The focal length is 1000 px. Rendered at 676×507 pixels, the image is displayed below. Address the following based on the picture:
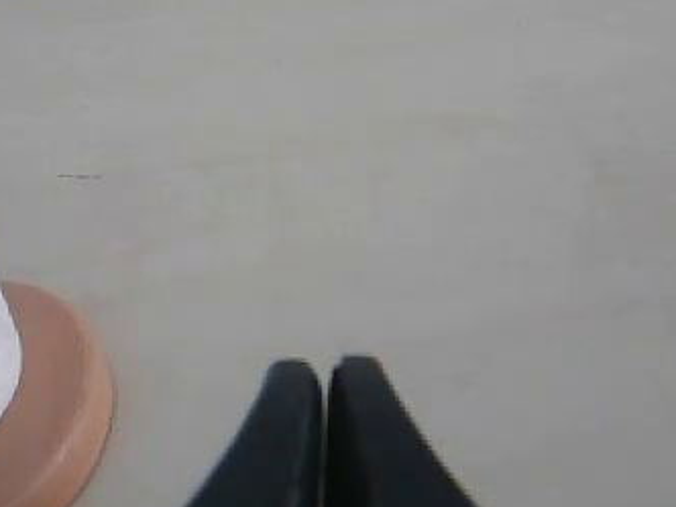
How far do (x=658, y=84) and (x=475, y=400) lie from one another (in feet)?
0.676

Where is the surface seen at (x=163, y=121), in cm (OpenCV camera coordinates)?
(-8.8, -6.7, 50.3)

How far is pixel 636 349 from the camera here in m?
0.342

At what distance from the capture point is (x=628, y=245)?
38.1 centimetres

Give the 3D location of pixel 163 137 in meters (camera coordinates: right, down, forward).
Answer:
(-0.086, -0.057, 0.491)

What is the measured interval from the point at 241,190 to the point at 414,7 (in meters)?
0.181

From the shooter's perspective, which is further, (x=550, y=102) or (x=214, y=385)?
(x=550, y=102)

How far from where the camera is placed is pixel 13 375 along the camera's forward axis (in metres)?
0.334

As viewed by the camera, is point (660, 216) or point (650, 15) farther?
point (650, 15)

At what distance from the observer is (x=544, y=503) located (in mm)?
302

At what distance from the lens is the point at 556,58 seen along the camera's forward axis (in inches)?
19.38

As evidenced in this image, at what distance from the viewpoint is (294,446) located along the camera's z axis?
0.095 meters

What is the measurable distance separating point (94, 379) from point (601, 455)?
0.541ft

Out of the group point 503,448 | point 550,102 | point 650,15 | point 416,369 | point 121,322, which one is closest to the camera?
point 503,448

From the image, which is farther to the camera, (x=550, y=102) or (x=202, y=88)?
(x=202, y=88)

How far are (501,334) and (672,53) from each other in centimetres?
20.4

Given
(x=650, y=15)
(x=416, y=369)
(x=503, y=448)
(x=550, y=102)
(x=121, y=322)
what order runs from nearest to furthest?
(x=503, y=448)
(x=416, y=369)
(x=121, y=322)
(x=550, y=102)
(x=650, y=15)

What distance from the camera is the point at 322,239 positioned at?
41.1cm

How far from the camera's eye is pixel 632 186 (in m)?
0.408

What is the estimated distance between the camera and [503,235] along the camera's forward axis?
397mm

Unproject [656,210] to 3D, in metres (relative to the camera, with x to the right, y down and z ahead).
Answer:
(0.124, -0.017, 0.394)

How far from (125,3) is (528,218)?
33.7 centimetres

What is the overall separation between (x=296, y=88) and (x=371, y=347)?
7.53 inches
